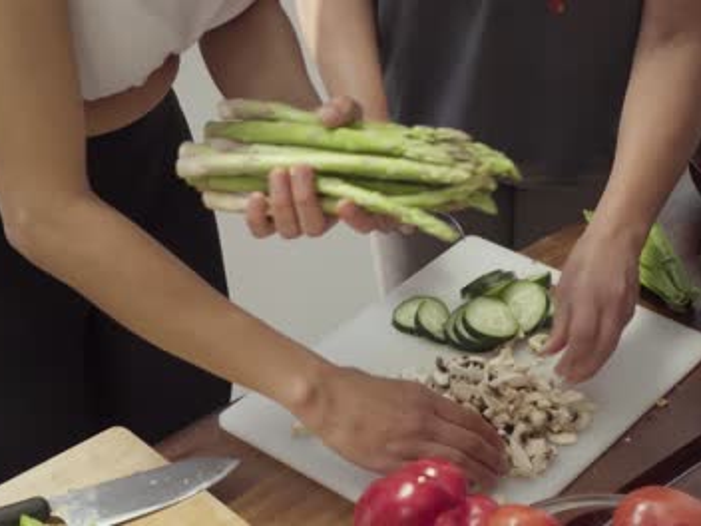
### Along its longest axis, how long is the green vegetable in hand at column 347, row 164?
Somewhere around 21 centimetres.

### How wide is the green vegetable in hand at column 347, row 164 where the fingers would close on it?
Something like 6 centimetres.

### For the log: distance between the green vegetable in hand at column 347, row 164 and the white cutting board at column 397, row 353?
Straight line: 27 centimetres.

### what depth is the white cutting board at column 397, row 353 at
150 centimetres or so.

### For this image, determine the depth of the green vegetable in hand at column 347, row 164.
Roughly 127 centimetres from the viewpoint.

